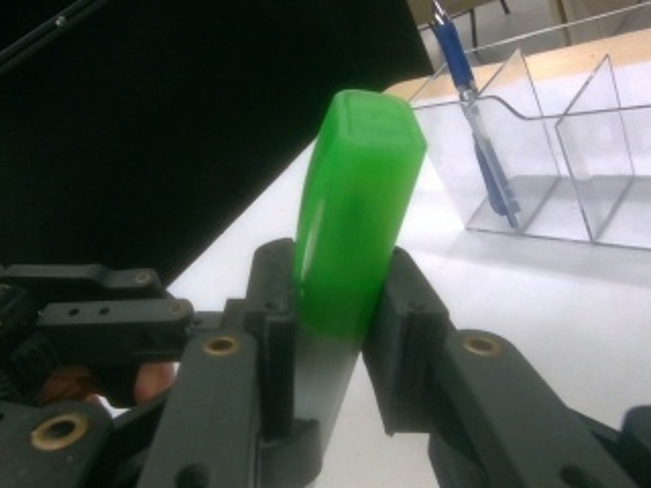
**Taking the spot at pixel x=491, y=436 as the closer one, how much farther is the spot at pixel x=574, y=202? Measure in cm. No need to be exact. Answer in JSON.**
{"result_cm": 19}

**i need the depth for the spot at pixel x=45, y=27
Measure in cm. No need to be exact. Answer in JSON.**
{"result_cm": 88}

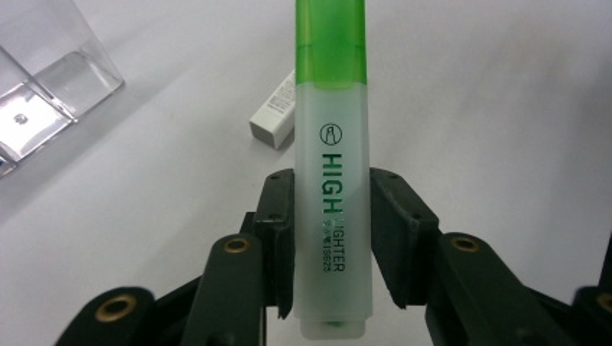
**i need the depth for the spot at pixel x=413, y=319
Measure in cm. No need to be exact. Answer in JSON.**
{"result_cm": 16}

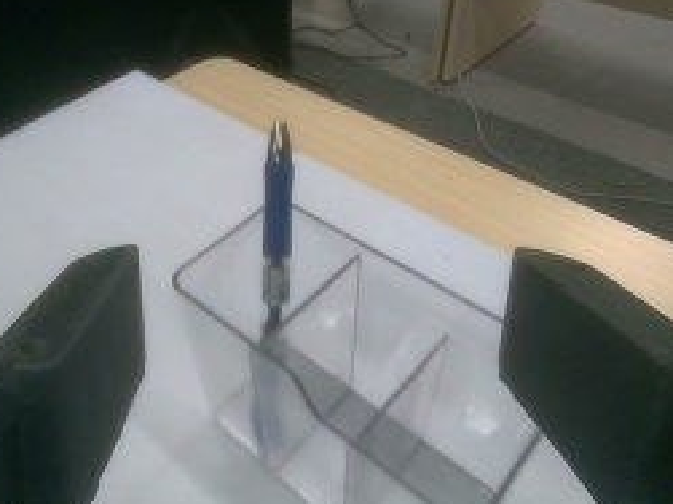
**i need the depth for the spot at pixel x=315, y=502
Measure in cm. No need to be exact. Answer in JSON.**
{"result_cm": 24}

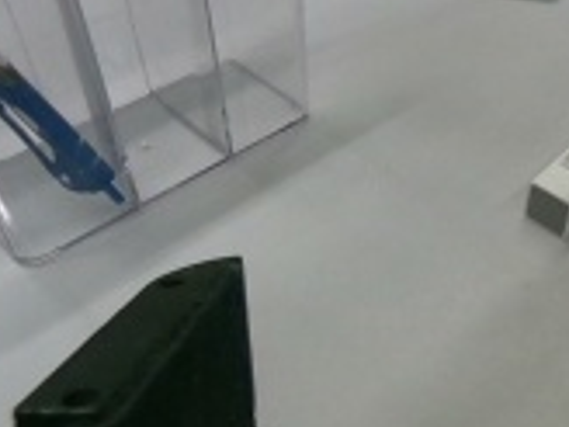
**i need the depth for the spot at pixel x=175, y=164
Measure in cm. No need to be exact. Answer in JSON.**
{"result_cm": 29}

